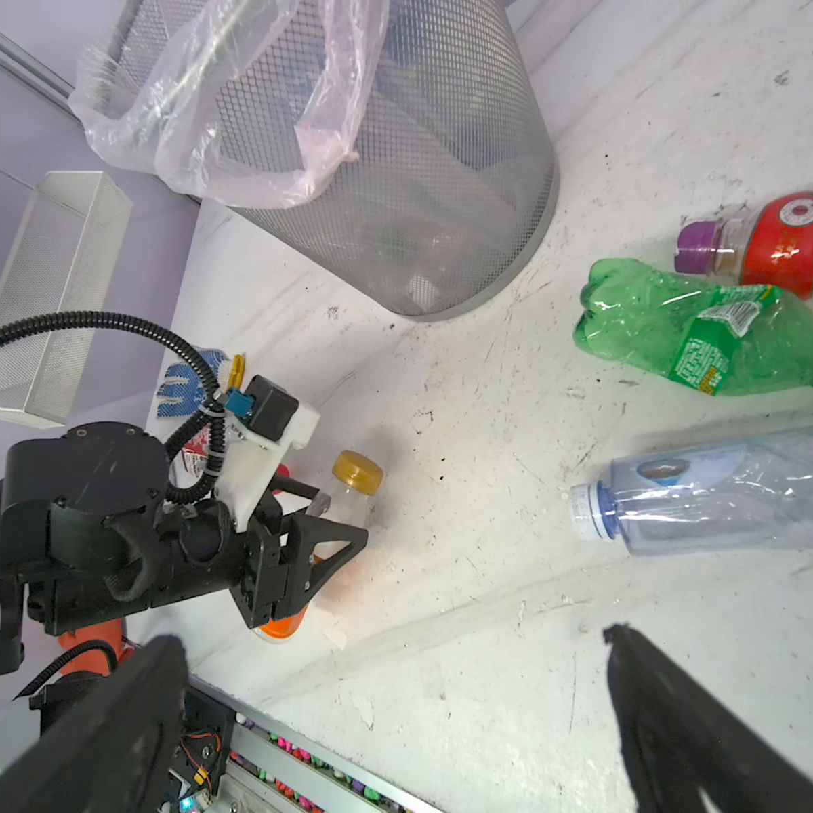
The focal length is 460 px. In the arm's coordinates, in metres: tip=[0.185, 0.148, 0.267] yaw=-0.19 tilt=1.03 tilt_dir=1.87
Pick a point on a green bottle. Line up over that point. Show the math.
Green bottle: at (742, 340)
Going straight down, the gripper lands at: (643, 613)
Gap right in the picture ≈ 0.085 m
Gap up in the picture ≈ 0.131 m
Picture right, in the arm's axes = (cos(yaw), sin(yaw)) = (cos(-0.19), sin(-0.19)) = (0.982, -0.189)
Picture up, in the arm's axes = (-sin(yaw), cos(yaw)) = (0.189, 0.982)
Move = gap right × picture right + gap up × picture up = 0.085 × (0.982, -0.189) + 0.131 × (0.189, 0.982) = (0.108, 0.113) m
New position = tip + move = (0.185, 0.148) + (0.108, 0.113) = (0.293, 0.261) m
Distance to move = √(0.108² + 0.113²) = 0.156 m
Lined up to begin with (within 0.02 m)? 0.156 ≥ 0.02, so no
